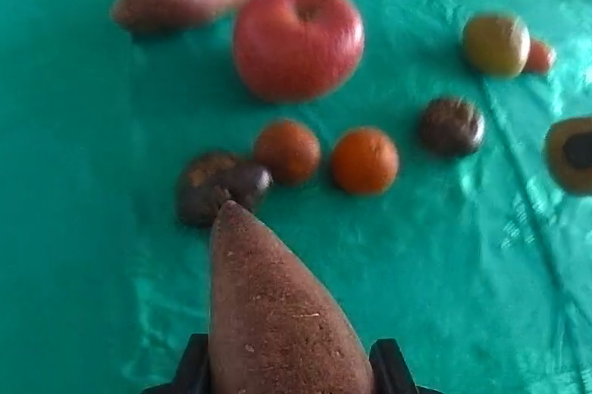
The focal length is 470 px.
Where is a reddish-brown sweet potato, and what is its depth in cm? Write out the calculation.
Pixel: (282, 335)
Endpoints: (212, 389), (372, 373)
Apparent span = √((372 − 212)² + (389 − 373)²) = 161 px
Real span ≈ 3.6 cm
Distance from the camera = focal length × real span / apparent span = 470 × 3.6 / 161 = 10.5 cm
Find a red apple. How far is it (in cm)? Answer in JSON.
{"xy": [299, 41], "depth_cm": 21.5}
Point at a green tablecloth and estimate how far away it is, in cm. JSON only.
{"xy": [32, 259], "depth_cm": 18.3}
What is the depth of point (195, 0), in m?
0.234
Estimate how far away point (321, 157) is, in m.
0.245
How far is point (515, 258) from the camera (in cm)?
25.4
